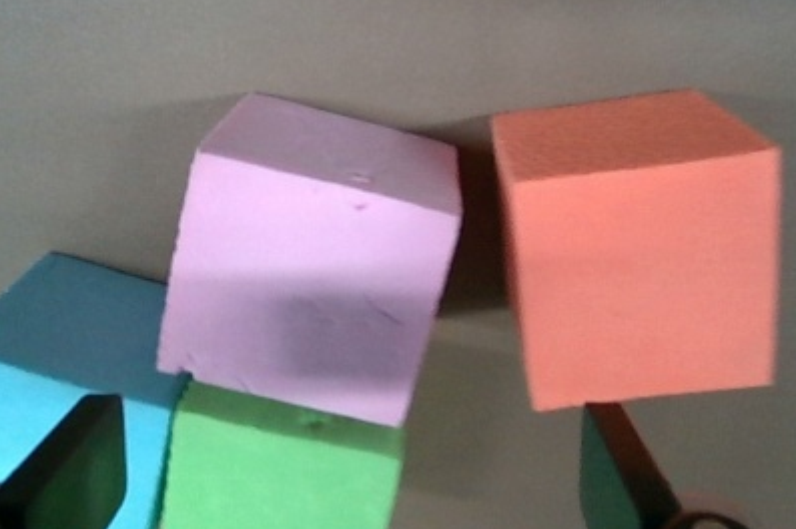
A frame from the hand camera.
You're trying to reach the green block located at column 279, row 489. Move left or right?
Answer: Left, no doubt.
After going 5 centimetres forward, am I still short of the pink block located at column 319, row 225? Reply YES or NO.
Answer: NO.
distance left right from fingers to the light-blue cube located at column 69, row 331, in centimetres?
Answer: It's 8 centimetres left.
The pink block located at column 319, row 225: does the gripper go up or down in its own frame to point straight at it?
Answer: In the tool frame, the vertical direction toward the pink block located at column 319, row 225 is up.
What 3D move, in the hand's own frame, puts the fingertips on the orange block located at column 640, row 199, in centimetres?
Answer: The gripper should go 6 centimetres right, 5 centimetres up and 2 centimetres forward.
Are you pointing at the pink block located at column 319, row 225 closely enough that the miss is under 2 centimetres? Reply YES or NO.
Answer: NO.
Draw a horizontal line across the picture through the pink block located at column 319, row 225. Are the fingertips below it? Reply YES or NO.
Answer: YES.
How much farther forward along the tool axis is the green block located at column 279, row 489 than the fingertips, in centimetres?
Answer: About 4 centimetres, forward only.
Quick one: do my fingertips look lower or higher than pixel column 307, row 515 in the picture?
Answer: The fingertips are higher in the picture.
